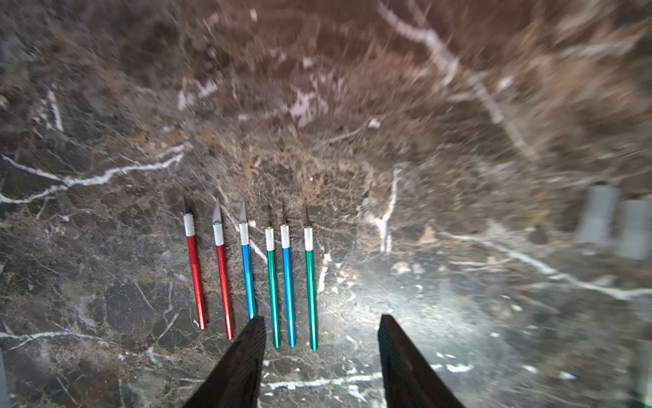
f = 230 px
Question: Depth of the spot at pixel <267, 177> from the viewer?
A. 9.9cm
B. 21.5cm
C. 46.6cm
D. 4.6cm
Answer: B. 21.5cm

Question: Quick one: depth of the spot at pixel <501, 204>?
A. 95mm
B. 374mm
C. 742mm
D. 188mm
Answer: D. 188mm

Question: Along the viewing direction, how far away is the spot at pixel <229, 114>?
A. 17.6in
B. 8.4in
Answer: B. 8.4in

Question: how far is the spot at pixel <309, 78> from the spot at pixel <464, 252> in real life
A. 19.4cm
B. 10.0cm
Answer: A. 19.4cm

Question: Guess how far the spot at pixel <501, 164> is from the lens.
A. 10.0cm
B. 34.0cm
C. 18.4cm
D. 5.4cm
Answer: C. 18.4cm

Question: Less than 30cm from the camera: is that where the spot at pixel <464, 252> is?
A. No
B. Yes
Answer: B. Yes

